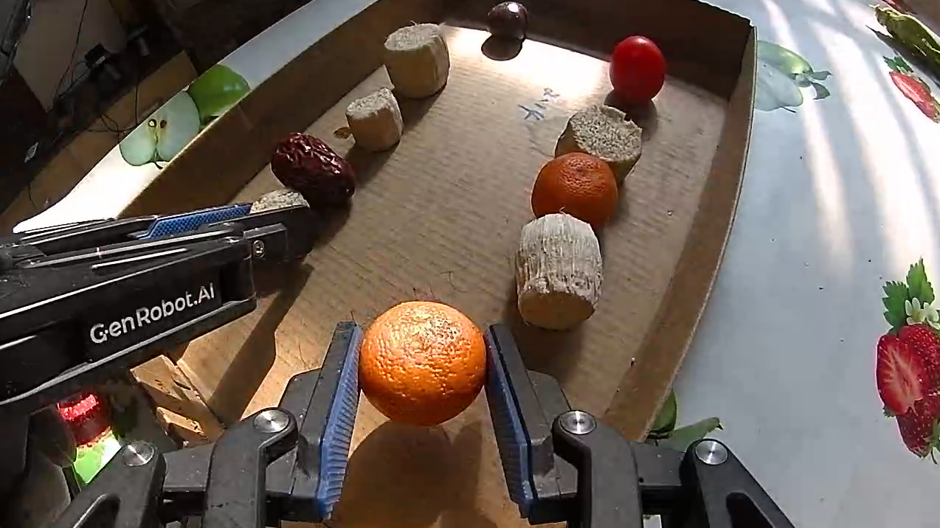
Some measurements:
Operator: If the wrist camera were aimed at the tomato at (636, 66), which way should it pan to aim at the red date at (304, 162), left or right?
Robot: left
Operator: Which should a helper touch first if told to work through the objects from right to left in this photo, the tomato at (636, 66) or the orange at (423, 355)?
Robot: the tomato
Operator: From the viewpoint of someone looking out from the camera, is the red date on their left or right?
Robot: left
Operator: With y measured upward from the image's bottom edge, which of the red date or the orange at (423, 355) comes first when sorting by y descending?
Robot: the red date
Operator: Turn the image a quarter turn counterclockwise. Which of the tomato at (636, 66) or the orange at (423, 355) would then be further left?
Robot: the tomato
